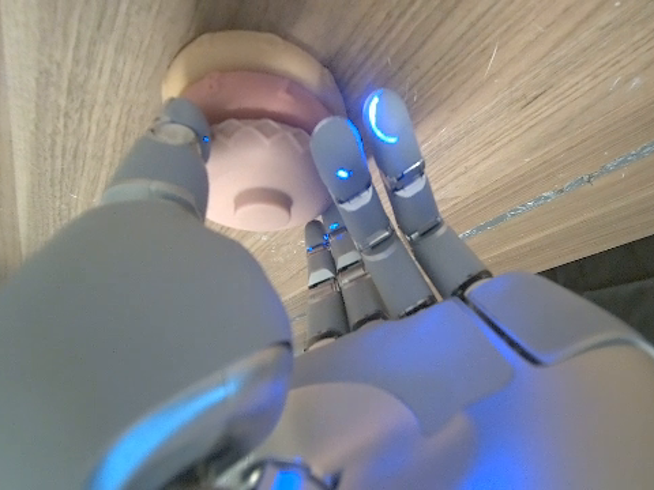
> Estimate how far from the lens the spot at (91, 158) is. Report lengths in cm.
20.2 cm
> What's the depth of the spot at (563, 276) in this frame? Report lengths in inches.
17.7 in
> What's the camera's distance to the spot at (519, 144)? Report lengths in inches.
8.1 in
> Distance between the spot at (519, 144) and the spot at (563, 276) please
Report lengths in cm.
36.4 cm
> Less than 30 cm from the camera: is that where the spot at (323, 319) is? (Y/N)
Y
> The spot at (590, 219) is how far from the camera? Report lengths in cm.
31.7 cm
